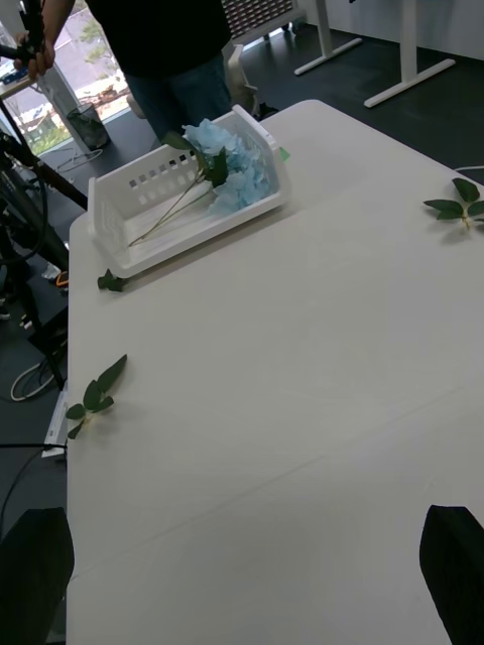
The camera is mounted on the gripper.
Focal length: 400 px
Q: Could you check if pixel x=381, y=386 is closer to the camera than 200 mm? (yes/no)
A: No.
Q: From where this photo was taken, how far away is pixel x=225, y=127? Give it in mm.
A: 849
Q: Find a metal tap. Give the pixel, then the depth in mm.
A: Not in view.
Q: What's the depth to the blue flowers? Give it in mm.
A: 726
